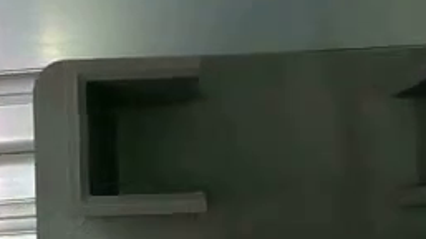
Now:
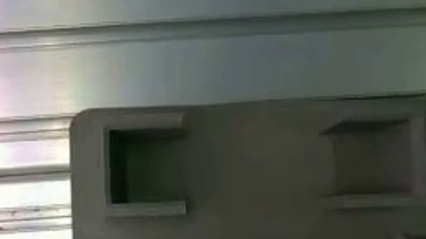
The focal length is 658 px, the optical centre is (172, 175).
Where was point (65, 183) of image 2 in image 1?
[30, 168]
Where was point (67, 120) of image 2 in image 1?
[33, 77]
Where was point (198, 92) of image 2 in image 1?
[219, 38]
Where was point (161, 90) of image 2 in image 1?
[167, 36]
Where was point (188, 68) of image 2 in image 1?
[205, 5]
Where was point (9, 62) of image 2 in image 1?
out of view
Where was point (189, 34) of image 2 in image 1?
out of view
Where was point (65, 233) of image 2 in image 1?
out of view
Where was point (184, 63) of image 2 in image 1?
out of view
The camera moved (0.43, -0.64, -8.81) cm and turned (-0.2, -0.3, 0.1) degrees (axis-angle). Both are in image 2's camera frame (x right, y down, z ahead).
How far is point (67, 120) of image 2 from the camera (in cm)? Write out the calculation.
In image 1: (33, 77)
Lens distortion: small
With the camera's turn undone = (33, 77) rotated by (0.2, 0.3, -0.1) degrees = (36, 75)
Parallax in y = 75 - 120 = -45 px
Pixels from centre = 75 - 175 = -100 px
Depth = (focal length · move down - pixels from centre · move ahead) / parallax = (658 · (-0.64) - (-100) · (-8.81)) / (-45) = (-421.12 - 881) / (-45) = -1302.12 / (-45) = 28.9 cm
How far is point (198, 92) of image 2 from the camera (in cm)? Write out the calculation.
In image 1: (219, 38)
Lens distortion: small
With the camera's turn undone = (219, 38) rotated by (0.2, 0.3, -0.1) degrees = (222, 35)
Parallax in y = 35 - 92 = -57 px
Pixels from centre = 35 - 175 = -140 px
Depth = (focal length · move down - pixels from centre · move ahead) / parallax = (658 · (-0.64) - (-140) · (-8.81)) / (-57) = (-421.12 - 1233.4) / (-57) = -1654.52 / (-57) = 29.0 cm
